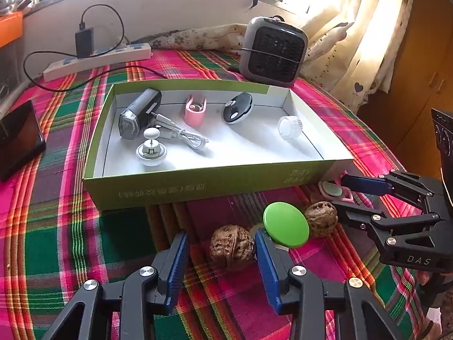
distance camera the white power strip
31.6cm
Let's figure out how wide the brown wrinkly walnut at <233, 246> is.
2.6cm
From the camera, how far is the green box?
18.9cm
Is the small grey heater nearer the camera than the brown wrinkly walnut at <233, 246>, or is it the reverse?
the brown wrinkly walnut
